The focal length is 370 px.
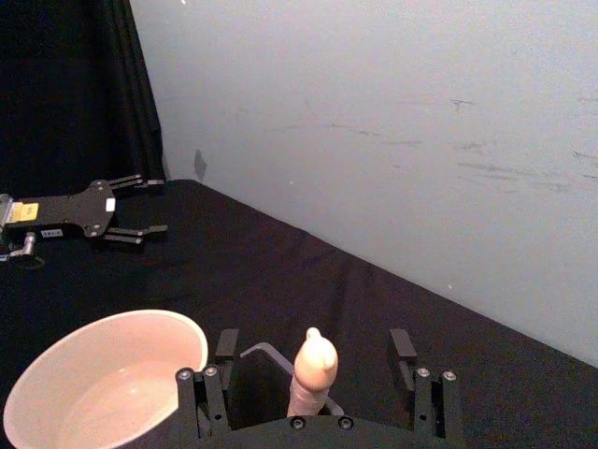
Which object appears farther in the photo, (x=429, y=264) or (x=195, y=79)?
(x=195, y=79)

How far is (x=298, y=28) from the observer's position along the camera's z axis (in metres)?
0.488

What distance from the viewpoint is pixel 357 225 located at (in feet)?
1.711

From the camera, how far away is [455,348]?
35.7cm

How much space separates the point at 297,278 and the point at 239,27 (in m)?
0.408

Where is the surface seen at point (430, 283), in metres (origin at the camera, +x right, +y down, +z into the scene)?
(0.165, 0.073, 0.454)

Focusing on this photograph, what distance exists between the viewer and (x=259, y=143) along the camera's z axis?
2.109 ft

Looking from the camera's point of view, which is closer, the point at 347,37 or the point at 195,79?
the point at 347,37

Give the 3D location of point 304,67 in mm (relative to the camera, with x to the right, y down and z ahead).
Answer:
(10, -215, 503)

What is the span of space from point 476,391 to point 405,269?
0.186m

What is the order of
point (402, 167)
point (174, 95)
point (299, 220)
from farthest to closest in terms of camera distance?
1. point (174, 95)
2. point (299, 220)
3. point (402, 167)

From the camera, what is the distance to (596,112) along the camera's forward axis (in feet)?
0.922

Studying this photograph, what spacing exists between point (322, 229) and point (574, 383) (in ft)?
1.177

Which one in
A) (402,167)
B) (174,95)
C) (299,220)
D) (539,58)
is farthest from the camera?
(174,95)

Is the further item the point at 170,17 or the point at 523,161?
the point at 170,17

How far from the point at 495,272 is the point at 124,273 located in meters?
0.470

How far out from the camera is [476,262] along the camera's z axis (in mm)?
398

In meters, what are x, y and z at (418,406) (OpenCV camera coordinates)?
(0.040, 0.060, 0.120)

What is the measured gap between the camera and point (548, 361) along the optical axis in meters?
0.334

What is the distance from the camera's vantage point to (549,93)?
300mm

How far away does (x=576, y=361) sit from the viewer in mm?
332

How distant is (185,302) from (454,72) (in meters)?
0.389

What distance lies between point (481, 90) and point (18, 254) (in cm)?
46.0
